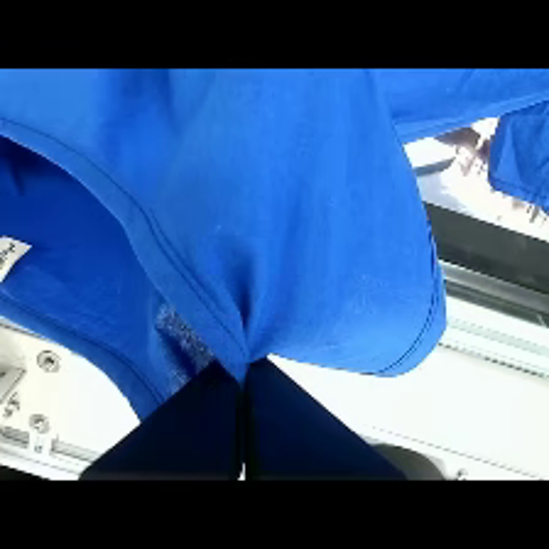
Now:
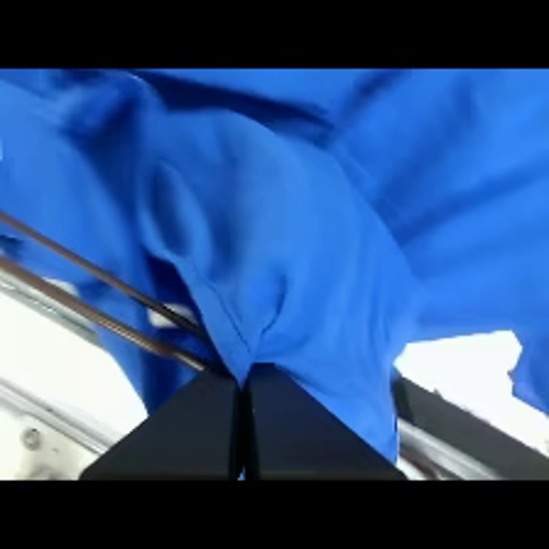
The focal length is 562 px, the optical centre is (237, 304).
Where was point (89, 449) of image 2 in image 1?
[28, 335]
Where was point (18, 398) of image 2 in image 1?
out of view
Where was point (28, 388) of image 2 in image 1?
out of view
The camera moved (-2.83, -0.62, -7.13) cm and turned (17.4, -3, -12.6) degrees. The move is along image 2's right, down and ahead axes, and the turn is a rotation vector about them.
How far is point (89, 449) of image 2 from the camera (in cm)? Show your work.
Same point in image 1: (28, 335)
Lens distortion: small
Corrected for the turn = (28, 335) rotated by (-17.4, 3, 12.6) degrees = (30, 465)
Disparity in x = 30 − 89 = -59 px
Pixels from centre = 30 − 237 = -207 px
Depth = (focal length × move right − pixels from centre × move ahead) ÷ disparity = (562 × (-2.83) − (-207) × (-7.13)) ÷ (-59) = (-1590.46 − 1475.91) ÷ (-59) = -3066.37 ÷ (-59) = 52.0 cm
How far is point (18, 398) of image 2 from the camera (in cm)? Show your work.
Same point in image 1: out of view, so can't triangulate
Depth by eye ≈ 53.1 cm
